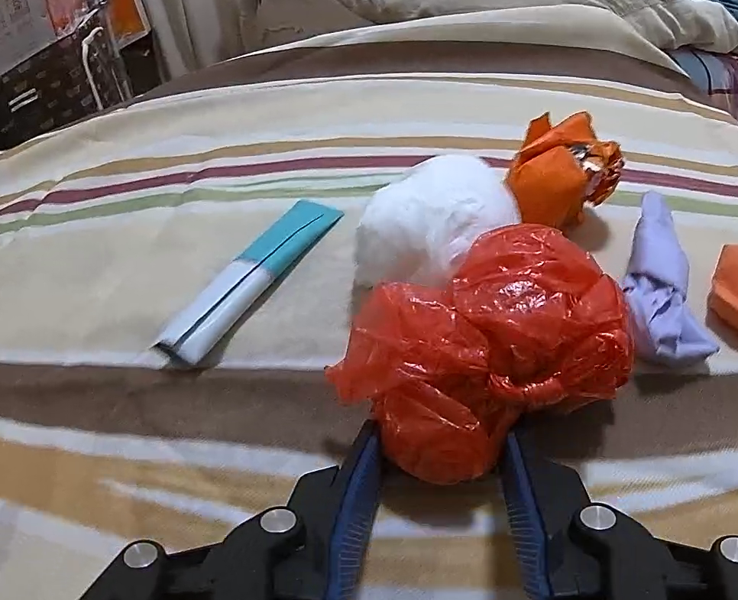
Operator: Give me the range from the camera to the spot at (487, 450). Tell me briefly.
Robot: 0.107 metres.
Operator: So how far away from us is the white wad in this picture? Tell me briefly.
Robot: The camera is 0.132 metres from the white wad.
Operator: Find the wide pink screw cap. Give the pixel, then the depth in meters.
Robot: I can't find the wide pink screw cap in this picture.
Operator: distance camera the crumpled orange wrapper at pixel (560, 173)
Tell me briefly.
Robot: Somewhere near 0.151 metres.
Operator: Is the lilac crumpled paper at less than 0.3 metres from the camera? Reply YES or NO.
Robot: YES
